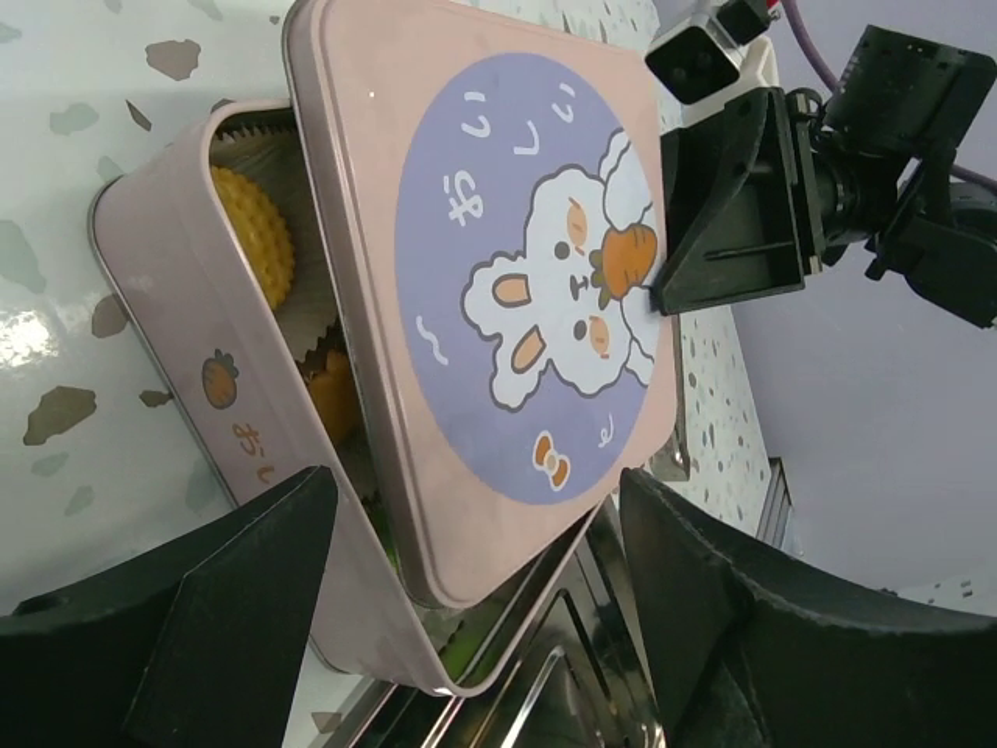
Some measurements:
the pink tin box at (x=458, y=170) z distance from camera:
18.4 cm
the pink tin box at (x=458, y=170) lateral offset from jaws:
left by 0.6 cm
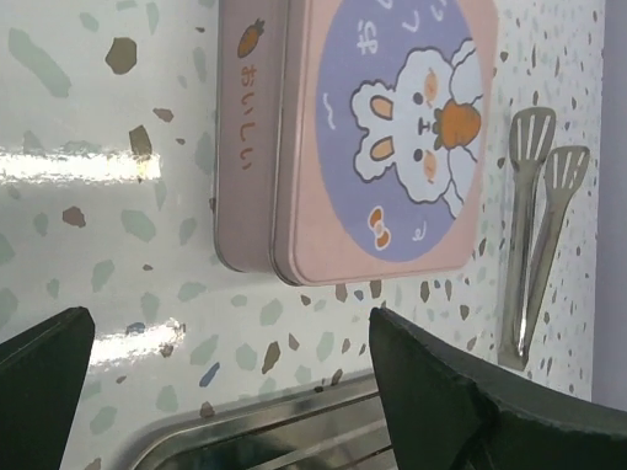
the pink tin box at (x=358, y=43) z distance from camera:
23.3 cm
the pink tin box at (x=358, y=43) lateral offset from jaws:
right by 6.0 cm
